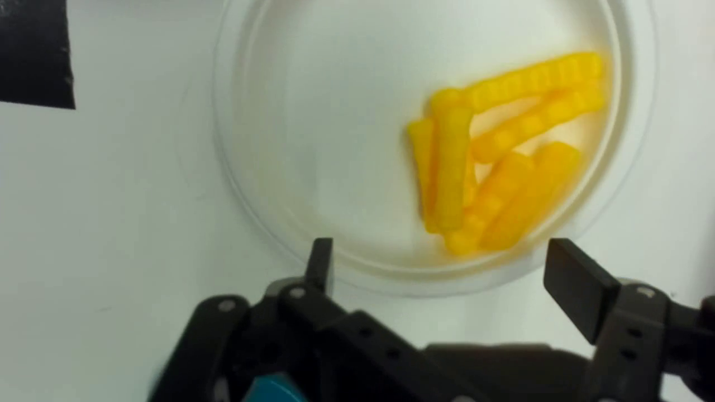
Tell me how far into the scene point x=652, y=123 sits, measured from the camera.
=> 17.5cm
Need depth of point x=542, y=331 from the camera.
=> 21.3cm
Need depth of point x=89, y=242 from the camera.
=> 21.1cm
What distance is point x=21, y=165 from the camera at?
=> 20.1cm
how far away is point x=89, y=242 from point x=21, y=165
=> 4.8cm
